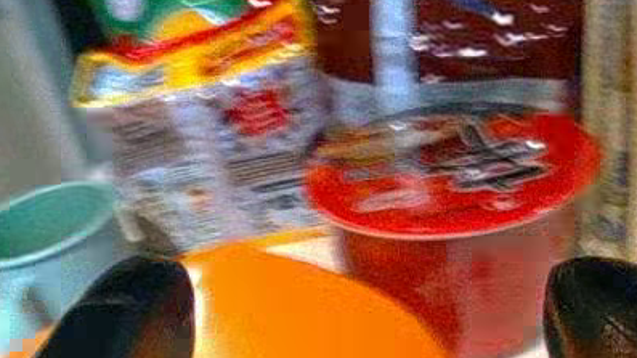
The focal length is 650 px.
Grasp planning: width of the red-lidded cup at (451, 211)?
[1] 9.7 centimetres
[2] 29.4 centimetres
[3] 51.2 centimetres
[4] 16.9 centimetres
1
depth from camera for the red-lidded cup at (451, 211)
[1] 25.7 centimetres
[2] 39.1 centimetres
1
